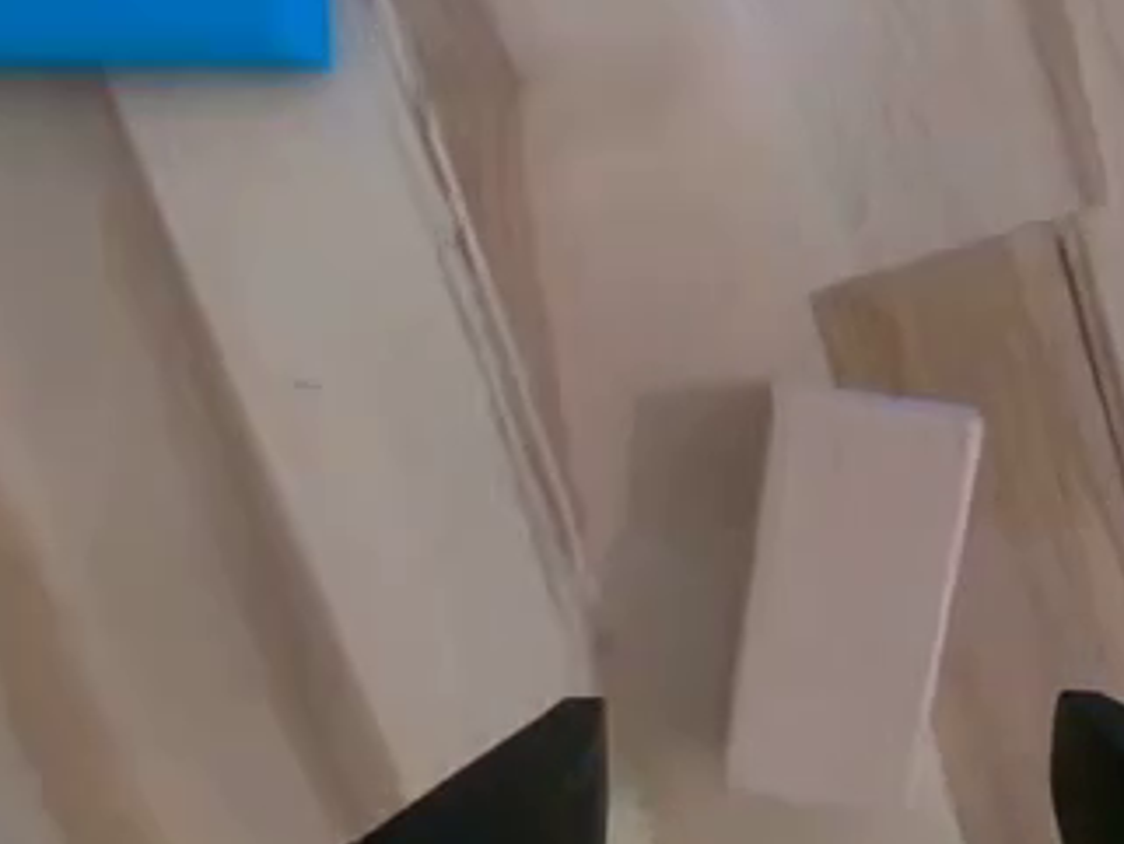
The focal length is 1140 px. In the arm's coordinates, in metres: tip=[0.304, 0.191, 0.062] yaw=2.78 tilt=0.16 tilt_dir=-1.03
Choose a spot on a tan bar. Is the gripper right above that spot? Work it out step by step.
Tan bar: at (842, 593)
Where the gripper would land: (862, 555)
Offset right in the image ≈ -0.003 m
Offset up in the image ≈ -0.006 m
Image right, in the arm's axes = (cos(yaw), sin(yaw)) = (cos(2.78), sin(2.78)) = (-0.935, 0.354)
Image up, in the arm's axes = (-sin(yaw), cos(yaw)) = (-0.354, -0.935)
Move = offset right * image right + offset up * image up = -0.003 * (-0.935, 0.354) + (-0.006) * (-0.354, -0.935) = (0.005, 0.005) m
New position = tip + move = (0.304, 0.191) + (0.005, 0.005) = (0.309, 0.196) m
Length of the move = sqrt(0.005^2 + 0.005^2) = 0.007 m
Lined up (within 0.02 m)? 0.007 < 0.02, so yes
